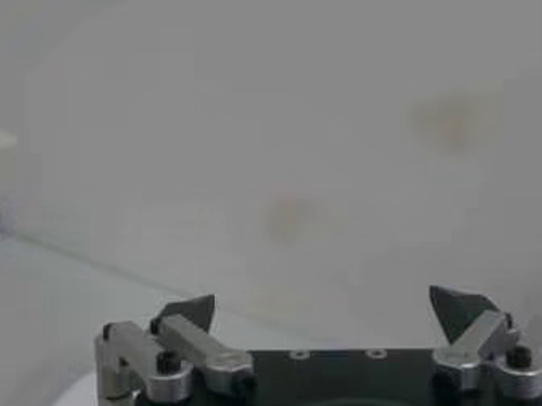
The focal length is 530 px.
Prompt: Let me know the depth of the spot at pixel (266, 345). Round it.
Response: 63 cm.

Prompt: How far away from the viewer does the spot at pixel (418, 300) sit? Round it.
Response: 68 cm.

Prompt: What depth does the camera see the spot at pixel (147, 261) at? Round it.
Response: 70 cm.

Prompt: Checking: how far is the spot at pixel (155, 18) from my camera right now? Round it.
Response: 65 cm.

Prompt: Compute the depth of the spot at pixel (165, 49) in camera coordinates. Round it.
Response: 66 cm.

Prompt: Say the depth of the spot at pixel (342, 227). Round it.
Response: 67 cm.

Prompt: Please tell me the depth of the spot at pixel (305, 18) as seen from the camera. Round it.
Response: 63 cm.

